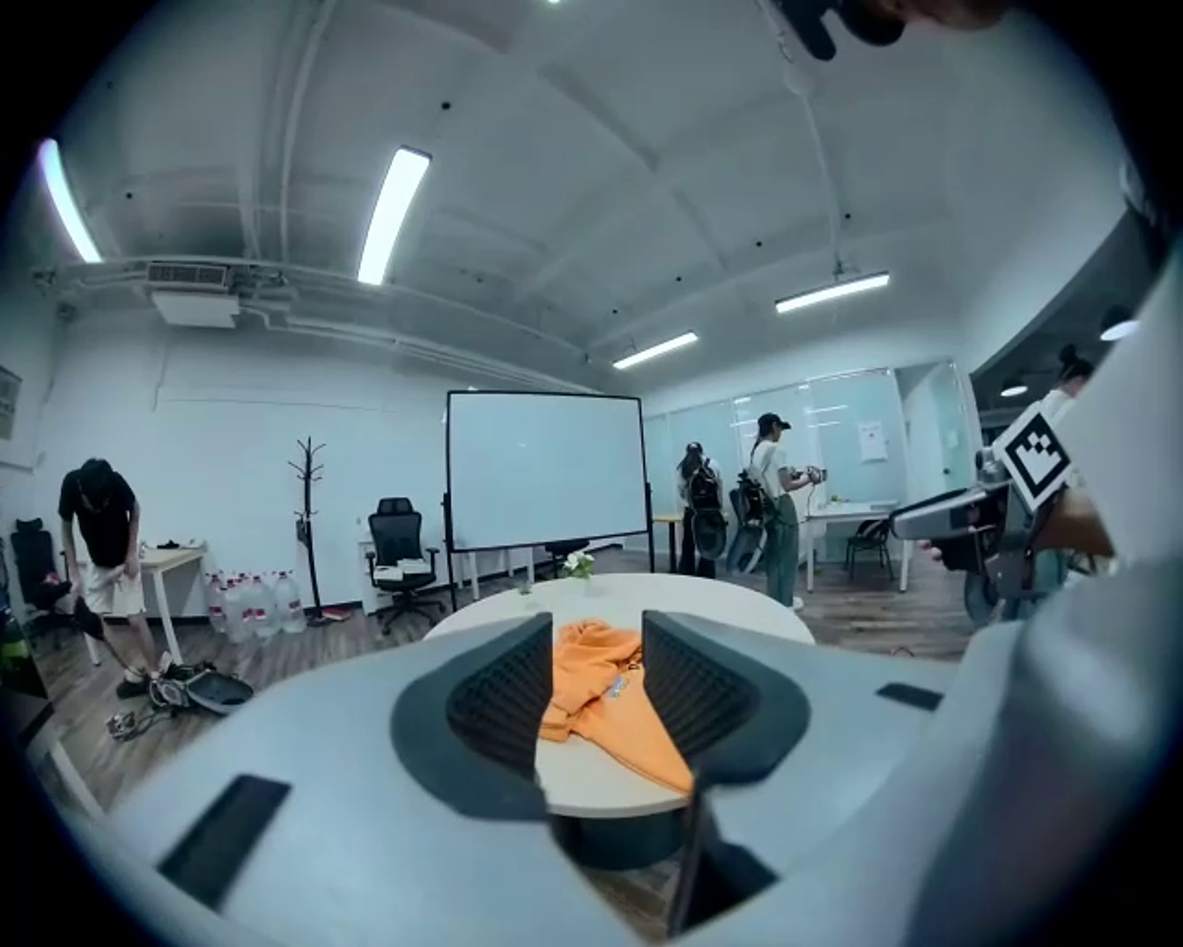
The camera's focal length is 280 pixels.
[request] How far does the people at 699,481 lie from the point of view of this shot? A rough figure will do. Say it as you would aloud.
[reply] two hundred fifty-nine centimetres
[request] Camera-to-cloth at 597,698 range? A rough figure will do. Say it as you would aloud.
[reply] forty centimetres
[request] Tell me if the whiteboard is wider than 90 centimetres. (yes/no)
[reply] yes
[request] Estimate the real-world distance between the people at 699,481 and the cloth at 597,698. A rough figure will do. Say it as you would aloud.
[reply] two hundred forty-five centimetres
